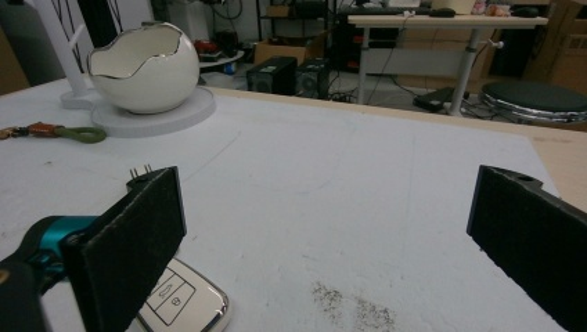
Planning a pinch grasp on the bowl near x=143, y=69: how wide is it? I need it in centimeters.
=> about 12.7 cm
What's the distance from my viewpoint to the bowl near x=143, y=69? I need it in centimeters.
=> about 34.4 cm
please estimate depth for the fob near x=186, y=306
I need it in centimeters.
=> about 16.3 cm
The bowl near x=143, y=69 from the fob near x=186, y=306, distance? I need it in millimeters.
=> about 285 mm
